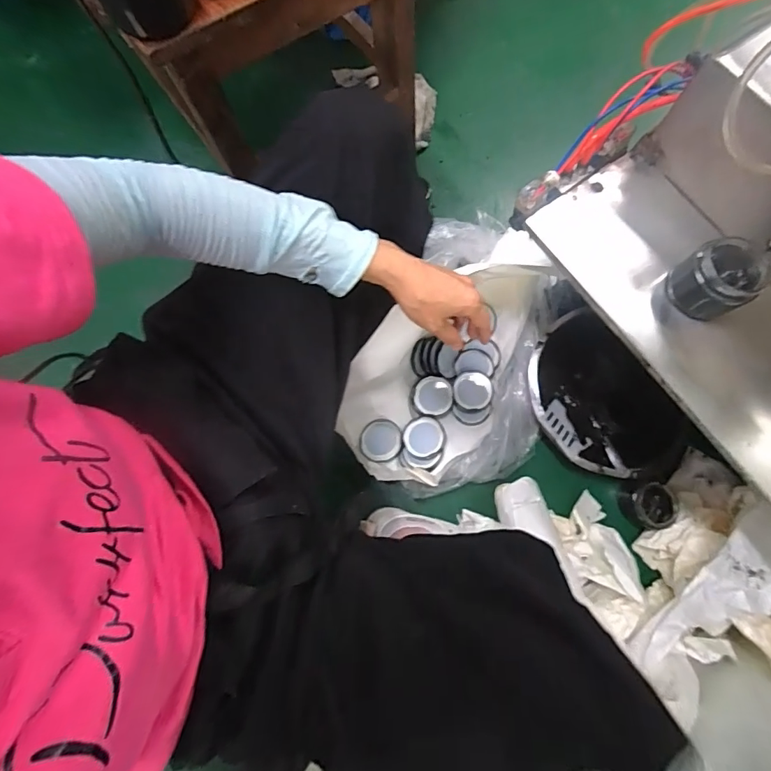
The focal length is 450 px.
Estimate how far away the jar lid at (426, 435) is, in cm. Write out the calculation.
Opposite edges: (424, 416), (424, 460)
Real span ≈ 6.9 cm
Apparent span = 460 − 416 = 44 px
Distance from the camera = focal length × real span ÷ apparent span = 450 × 6.9 ÷ 44 = 70.6 cm
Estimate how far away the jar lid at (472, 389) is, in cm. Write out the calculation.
Opposite edges: (453, 391), (493, 391)
Real span ≈ 6.6 cm
Apparent span = 493 − 453 = 40 px
Distance from the camera = focal length × real span ÷ apparent span = 450 × 6.6 ÷ 40 = 74.2 cm
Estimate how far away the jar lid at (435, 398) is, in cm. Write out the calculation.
Opposite edges: (432, 376), (432, 417)
Real span ≈ 6.8 cm
Apparent span = 417 − 376 = 41 px
Distance from the camera = focal length × real span ÷ apparent span = 450 × 6.8 ÷ 41 = 74.6 cm
